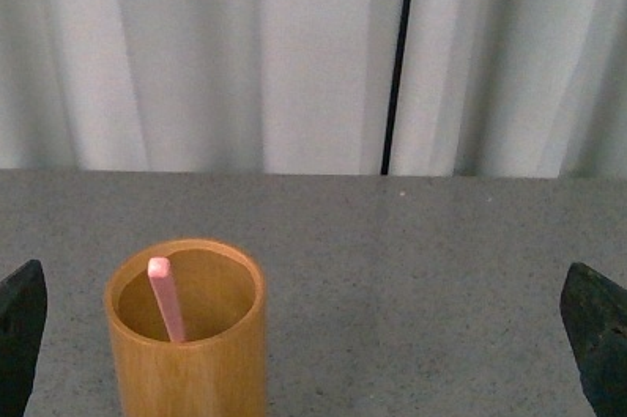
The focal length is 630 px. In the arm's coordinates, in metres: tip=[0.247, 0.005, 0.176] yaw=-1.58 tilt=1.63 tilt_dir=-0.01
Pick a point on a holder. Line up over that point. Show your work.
Holder: pixel (188, 384)
Where the gripper would land: below the image
Offset right in the image ≈ -0.038 m
Offset up in the image ≈ 0.131 m
Image right, in the arm's axes = (cos(yaw), sin(yaw)) = (cos(-1.58), sin(-1.58)) = (-0.009, -1.000)
Image up, in the arm's axes = (-sin(yaw), cos(yaw)) = (1.000, -0.009)
Move = offset right × image right + offset up × image up = -0.038 × (-0.009, -1.000) + 0.131 × (1.000, -0.009) = (0.131, 0.037) m
Target = tip + move = (0.247, 0.005) + (0.131, 0.037) = (0.378, 0.042) m
Distance to move = √(0.131² + 0.037²) = 0.136 m
Lined up already (within 0.02 m)? 0.136 ≥ 0.02, so no
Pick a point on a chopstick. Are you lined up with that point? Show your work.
Chopstick: pixel (164, 301)
Where the gripper would land: below the image
Offset right in the image ≈ -0.041 m
Offset up in the image ≈ 0.107 m
Image right, in the arm's axes = (cos(yaw), sin(yaw)) = (cos(-1.58), sin(-1.58)) = (-0.009, -1.000)
Image up, in the arm's axes = (-sin(yaw), cos(yaw)) = (1.000, -0.009)
Move = offset right × image right + offset up × image up = -0.041 × (-0.009, -1.000) + 0.107 × (1.000, -0.009) = (0.107, 0.040) m
Target = tip + move = (0.247, 0.005) + (0.107, 0.040) = (0.354, 0.045) m
Distance to move = √(0.107² + 0.040²) = 0.114 m
Lined up (within 0.02 m)? 0.114 ≥ 0.02, so no
